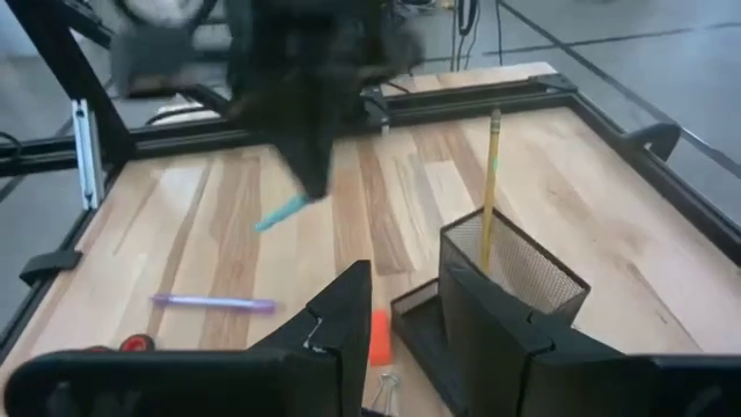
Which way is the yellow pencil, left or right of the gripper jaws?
Right.
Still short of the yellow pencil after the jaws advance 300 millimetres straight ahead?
Nope.
